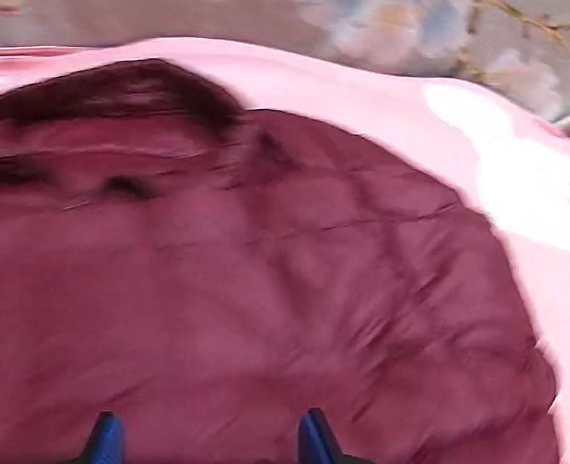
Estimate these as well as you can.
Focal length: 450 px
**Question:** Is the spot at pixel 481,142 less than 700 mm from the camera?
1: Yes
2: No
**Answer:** 1

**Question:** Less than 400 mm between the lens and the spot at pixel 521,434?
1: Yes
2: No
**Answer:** 1

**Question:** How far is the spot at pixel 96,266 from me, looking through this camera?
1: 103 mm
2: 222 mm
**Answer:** 2

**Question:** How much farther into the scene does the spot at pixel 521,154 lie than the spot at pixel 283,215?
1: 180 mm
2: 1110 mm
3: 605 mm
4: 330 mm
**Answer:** 1

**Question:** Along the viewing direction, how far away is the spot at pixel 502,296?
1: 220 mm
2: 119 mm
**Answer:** 1

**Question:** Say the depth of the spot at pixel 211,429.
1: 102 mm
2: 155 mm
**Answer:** 2

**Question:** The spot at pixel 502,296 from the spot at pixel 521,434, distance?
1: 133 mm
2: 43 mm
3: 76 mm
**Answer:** 3

